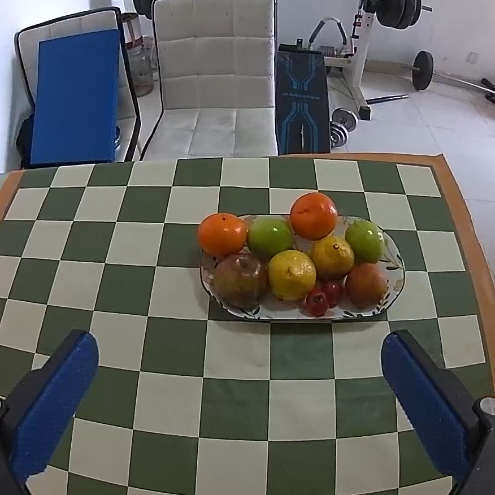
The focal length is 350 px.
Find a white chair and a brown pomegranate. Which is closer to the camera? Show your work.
White chair: pixel (214, 72), depth ≈ 108.2 cm
Brown pomegranate: pixel (240, 280), depth ≈ 39.6 cm
Compare the depths: 39.6 < 108.2
Closer: brown pomegranate
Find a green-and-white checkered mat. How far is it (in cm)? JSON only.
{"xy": [177, 389], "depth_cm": 38.1}
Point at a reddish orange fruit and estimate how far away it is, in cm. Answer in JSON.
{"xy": [367, 283], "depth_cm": 39.4}
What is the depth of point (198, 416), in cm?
36.3
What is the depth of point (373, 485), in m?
0.302
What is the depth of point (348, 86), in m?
2.018
